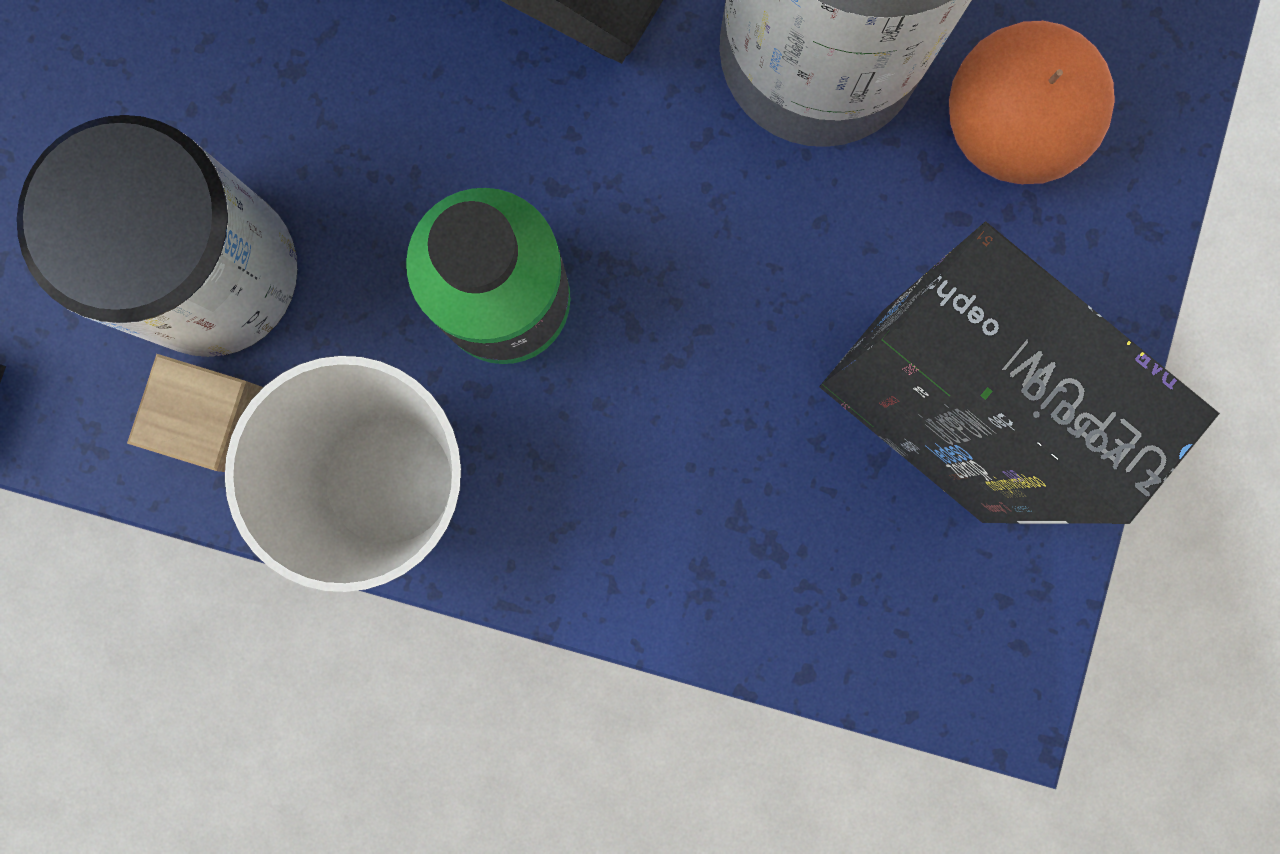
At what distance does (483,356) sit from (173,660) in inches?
35.39

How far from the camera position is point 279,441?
0.533 meters

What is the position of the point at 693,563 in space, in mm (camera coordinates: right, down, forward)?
(23, 57, 591)

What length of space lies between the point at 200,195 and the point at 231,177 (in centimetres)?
3.5

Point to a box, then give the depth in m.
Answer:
(1018,393), 0.415 m

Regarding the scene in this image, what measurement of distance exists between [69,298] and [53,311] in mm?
122

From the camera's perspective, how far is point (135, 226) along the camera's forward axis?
19.27 inches

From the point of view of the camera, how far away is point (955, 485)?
562 millimetres

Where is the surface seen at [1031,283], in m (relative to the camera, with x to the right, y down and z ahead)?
(0.116, -0.043, 0.417)

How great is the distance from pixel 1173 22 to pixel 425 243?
342 mm

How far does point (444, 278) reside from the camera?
0.482 metres

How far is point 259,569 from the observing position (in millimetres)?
1353

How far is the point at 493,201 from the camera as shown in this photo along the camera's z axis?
508 millimetres

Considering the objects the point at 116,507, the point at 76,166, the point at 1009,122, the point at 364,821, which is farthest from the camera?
the point at 364,821

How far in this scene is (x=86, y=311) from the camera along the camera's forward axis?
1.606 ft

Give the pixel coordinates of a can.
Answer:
(155, 238)

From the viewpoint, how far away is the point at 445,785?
1339mm

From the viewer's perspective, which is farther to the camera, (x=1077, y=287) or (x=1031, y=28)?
(x=1077, y=287)

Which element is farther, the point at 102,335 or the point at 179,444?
the point at 102,335
